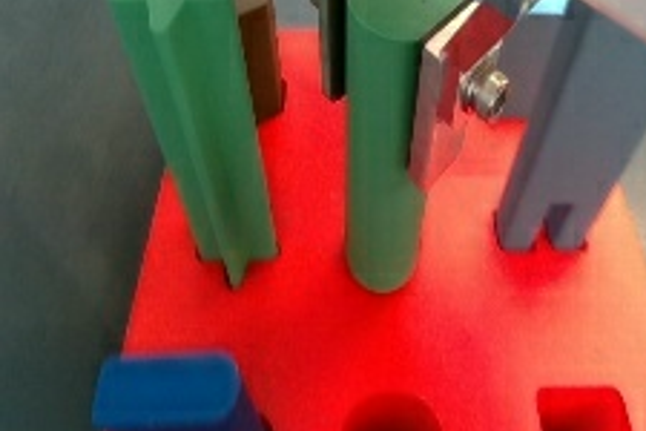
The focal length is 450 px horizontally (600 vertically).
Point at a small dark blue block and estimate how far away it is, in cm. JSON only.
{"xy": [179, 415], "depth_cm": 12.2}
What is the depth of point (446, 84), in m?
0.117
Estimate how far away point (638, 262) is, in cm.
20.6
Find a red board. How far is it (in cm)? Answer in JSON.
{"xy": [486, 354], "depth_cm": 18.5}
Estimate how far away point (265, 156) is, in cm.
23.1
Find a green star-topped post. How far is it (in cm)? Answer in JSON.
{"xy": [176, 21], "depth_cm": 12.0}
